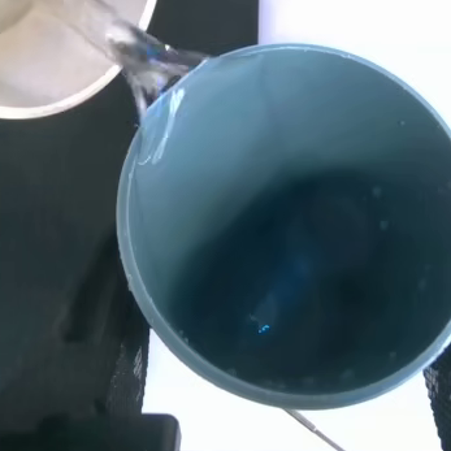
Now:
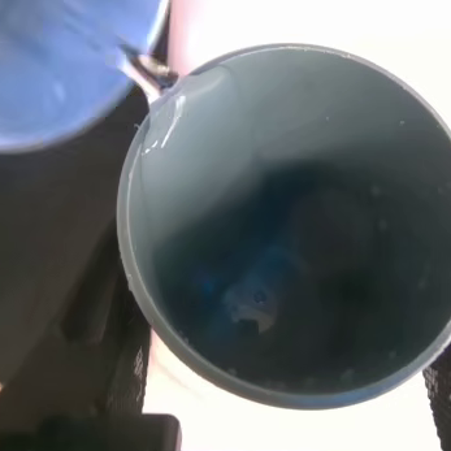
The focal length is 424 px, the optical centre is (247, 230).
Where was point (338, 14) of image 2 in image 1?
out of view
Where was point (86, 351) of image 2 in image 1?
on the gripper
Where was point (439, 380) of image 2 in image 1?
on the gripper
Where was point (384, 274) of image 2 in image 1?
on the gripper
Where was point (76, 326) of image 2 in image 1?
on the gripper
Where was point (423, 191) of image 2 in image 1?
on the gripper
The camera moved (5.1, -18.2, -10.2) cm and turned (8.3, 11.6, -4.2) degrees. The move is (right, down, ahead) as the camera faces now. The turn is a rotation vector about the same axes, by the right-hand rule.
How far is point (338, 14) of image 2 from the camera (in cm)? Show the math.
Same point in image 1: out of view, so can't triangulate
Depth ≈ 29.0 cm
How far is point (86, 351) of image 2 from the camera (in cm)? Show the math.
Same point in image 1: it moves with the camera, so can't triangulate
Depth ≈ 7.5 cm
